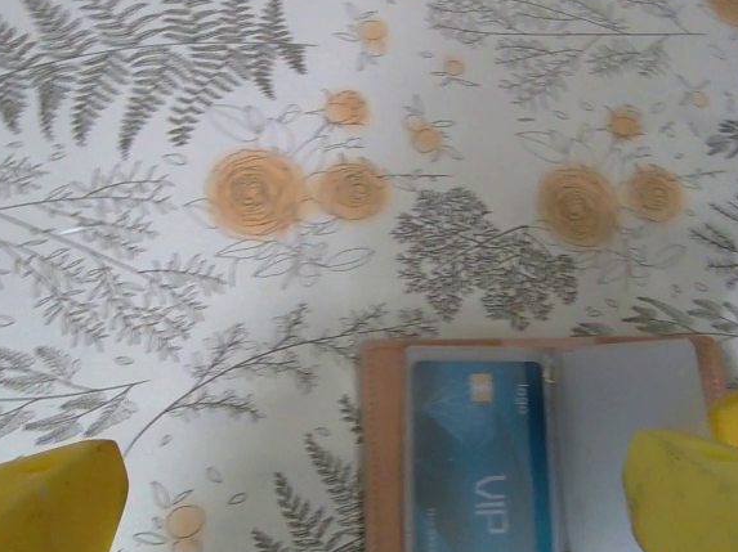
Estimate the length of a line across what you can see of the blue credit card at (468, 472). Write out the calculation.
True size: about 5.7 cm
Edge pixels: (407, 472), (548, 472)
Apparent size = 548 - 407 = 141 px
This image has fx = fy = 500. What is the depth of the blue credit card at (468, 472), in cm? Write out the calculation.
Depth = focal length * true size / apparent size = 500 * 5.7 / 141 = 20.2 cm
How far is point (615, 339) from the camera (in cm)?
22.2
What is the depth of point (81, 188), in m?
0.20
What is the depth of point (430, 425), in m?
0.20
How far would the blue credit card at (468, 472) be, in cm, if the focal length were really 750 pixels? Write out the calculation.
Depth = focal length * true size / apparent size = 750 * 5.7 / 141 = 30.3 cm
